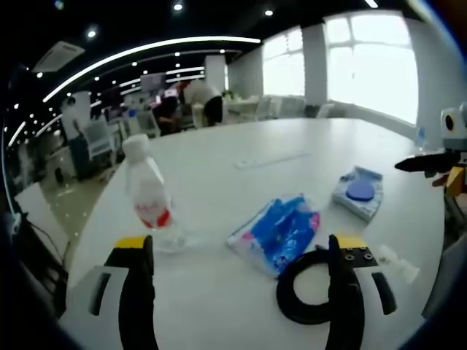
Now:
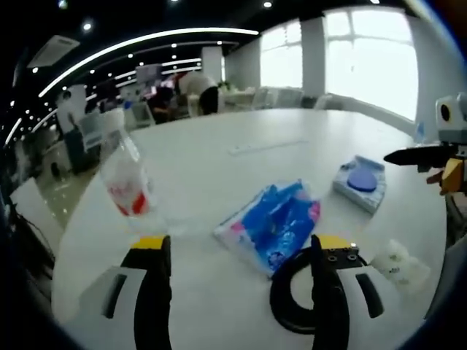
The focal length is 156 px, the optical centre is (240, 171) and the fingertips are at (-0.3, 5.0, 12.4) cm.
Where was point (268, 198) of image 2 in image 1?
[273, 211]
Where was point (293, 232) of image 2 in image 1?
[296, 239]
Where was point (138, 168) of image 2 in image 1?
[162, 189]
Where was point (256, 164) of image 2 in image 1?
[261, 178]
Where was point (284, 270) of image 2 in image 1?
[288, 271]
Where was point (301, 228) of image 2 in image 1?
[303, 236]
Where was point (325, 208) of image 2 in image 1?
[325, 218]
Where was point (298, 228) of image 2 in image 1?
[300, 236]
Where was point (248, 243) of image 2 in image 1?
[257, 249]
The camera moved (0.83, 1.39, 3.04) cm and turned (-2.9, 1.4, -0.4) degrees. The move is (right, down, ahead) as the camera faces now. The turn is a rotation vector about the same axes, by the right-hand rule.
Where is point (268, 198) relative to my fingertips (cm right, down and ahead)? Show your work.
In image 1: (273, 211)
Lens distortion: small
Without the rotation = (273, 211) rotated by (2.9, -1.4, 0.4) degrees = (268, 203)
Disparity in y = 203 - 198 = 5 px, too small to triangulate
Depth ≈ 23.9 cm
Right of the camera ≈ 4.4 cm
Down from the camera ≈ 4.3 cm
From the fingertips = (right, down, depth) - fingertips = (4.4, 4.3, 23.9) - (-0.3, 5.0, 12.4) = (4.7, -0.7, 11.5) cm
Between the fingers? no
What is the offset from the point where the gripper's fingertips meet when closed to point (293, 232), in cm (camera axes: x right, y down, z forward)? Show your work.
In image 1: (296, 239)
Lens distortion: too large to triangulate
Depth ≈ 17.5 cm
Right of the camera ≈ 6.7 cm
Down from the camera ≈ 7.6 cm
From the fingertips = (right, down, depth) - fingertips = (6.7, 7.6, 17.5) - (-0.3, 5.0, 12.4) = (7.0, 2.6, 5.1) cm
Between the fingers? no
